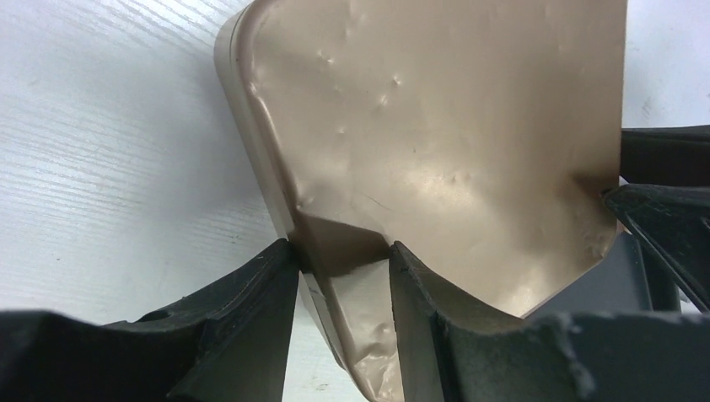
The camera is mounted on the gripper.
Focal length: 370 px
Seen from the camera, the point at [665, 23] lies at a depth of 292 mm.
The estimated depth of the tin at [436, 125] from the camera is 144 mm.
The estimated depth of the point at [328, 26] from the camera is 117 mm.
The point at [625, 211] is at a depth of 171 mm.
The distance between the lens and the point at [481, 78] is 149 mm.
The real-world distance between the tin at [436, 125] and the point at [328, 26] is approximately 55 mm.
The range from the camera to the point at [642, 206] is 167 mm.
